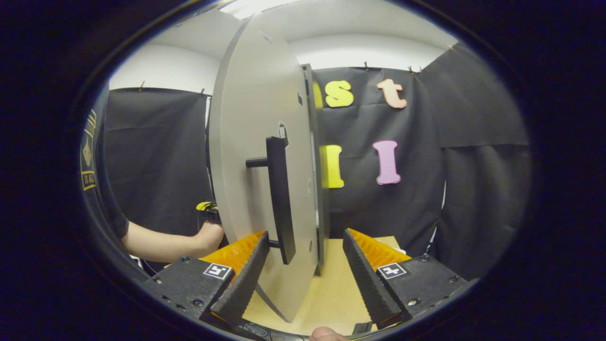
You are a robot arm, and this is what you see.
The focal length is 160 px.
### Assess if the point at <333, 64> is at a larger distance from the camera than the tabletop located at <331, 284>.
Yes.

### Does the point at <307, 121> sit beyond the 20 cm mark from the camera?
Yes.

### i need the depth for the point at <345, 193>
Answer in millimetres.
950 mm.

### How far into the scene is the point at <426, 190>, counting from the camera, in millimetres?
779 mm.

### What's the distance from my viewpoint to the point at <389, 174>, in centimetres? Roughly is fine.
87 cm.

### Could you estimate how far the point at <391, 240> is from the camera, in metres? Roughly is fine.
0.69 m.

